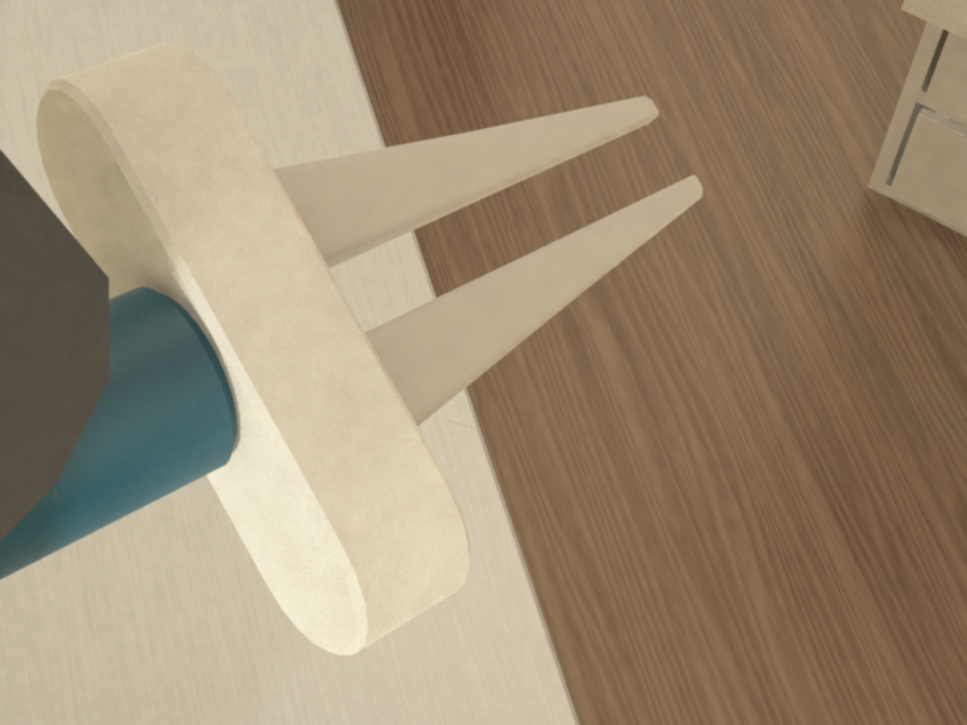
Tell me if the spot at (778, 312) is nearer to the camera than 4 meters. Yes or no?
Answer: Yes.
Tell me if the spot at (748, 494) is nearer to the camera than 2 meters. Yes or no?
Answer: Yes.
Tell me if the spot at (566, 5) is nearer to the camera than 4 meters. Yes or no?
Answer: Yes.
Tell me if the spot at (514, 319) is nearer to the camera than 0.2 meters. Yes or no?
Answer: No.
